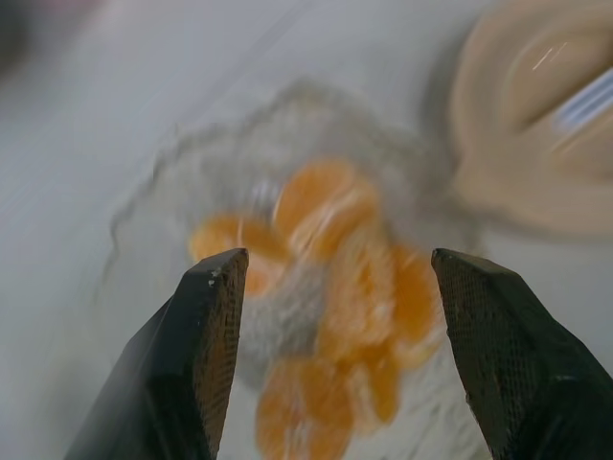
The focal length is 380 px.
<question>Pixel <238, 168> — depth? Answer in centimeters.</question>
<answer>24.7cm</answer>
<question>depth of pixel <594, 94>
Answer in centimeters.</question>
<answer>17.3cm</answer>
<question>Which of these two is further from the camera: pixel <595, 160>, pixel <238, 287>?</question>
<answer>Pixel <595, 160></answer>
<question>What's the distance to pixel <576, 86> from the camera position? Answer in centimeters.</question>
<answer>18.3cm</answer>
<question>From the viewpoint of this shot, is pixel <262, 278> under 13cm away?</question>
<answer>No</answer>
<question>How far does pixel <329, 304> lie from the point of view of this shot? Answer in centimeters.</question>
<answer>19.6cm</answer>
